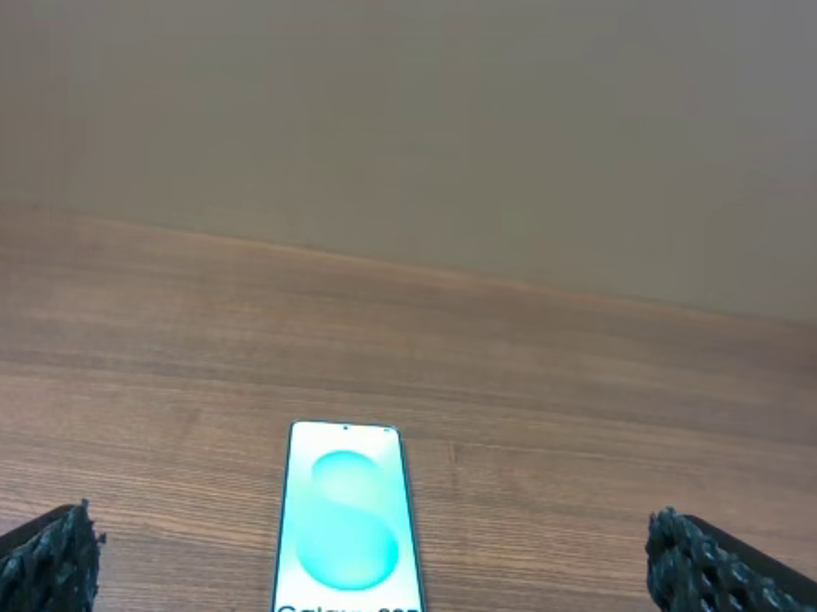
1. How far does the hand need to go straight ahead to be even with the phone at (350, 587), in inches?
4.9in
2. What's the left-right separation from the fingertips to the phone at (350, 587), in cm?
1.6cm left
